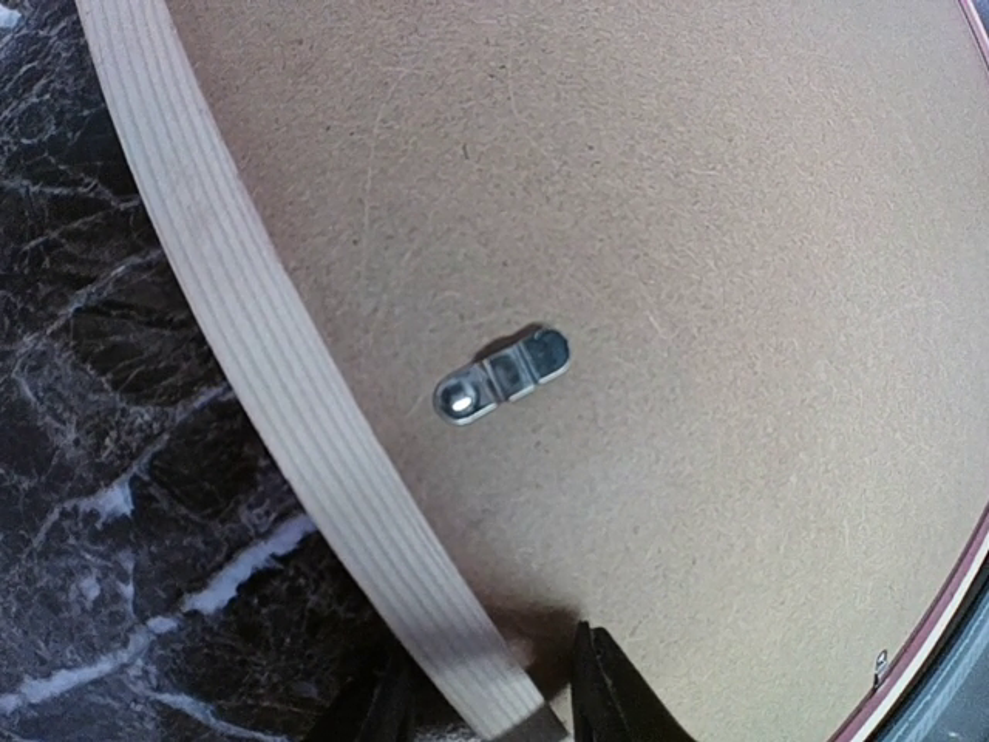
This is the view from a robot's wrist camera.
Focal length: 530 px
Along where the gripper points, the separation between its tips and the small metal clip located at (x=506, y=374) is 2.3 centimetres.
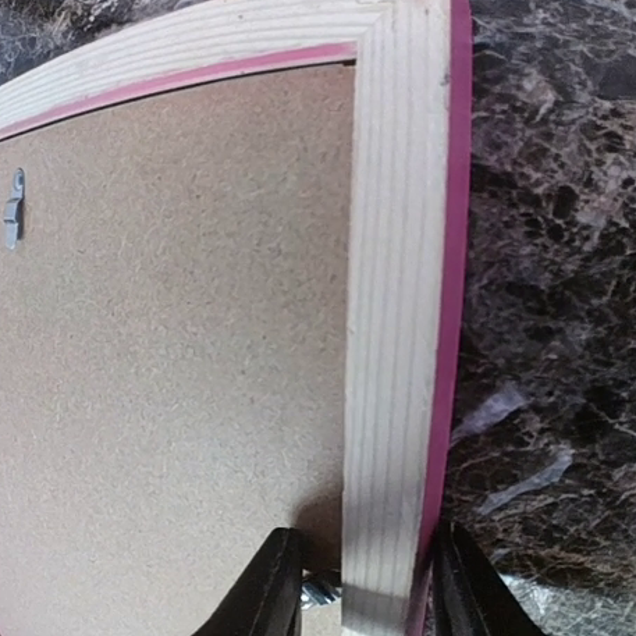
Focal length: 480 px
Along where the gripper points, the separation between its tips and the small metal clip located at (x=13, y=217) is 5.3 centimetres.
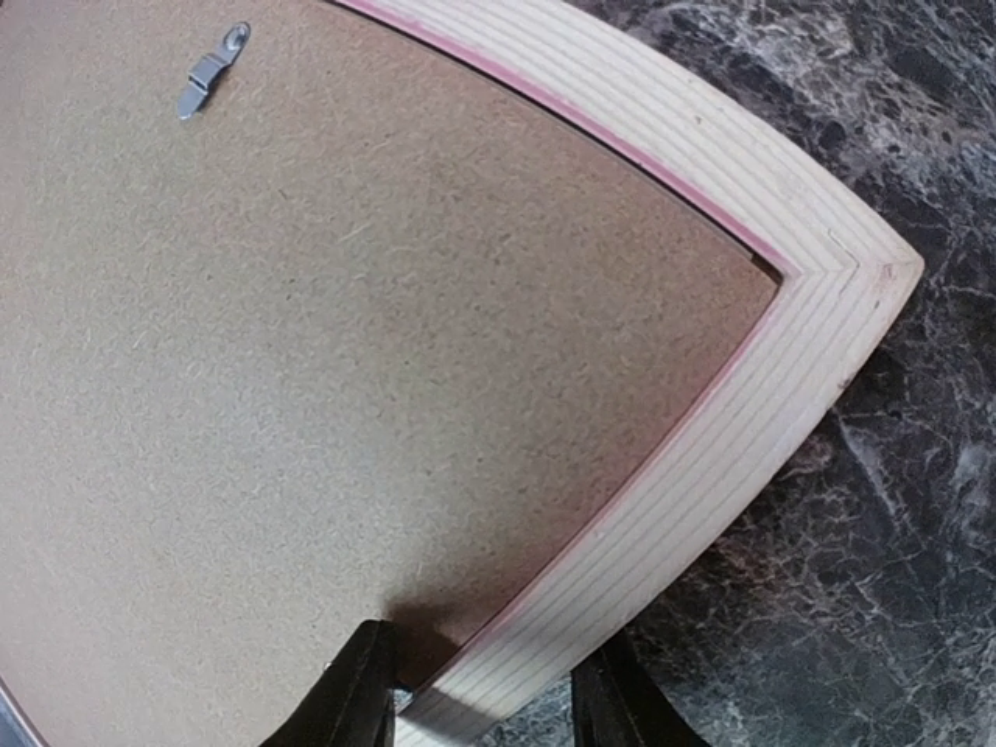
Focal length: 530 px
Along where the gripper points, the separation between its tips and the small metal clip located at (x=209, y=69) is 5.3 centimetres.
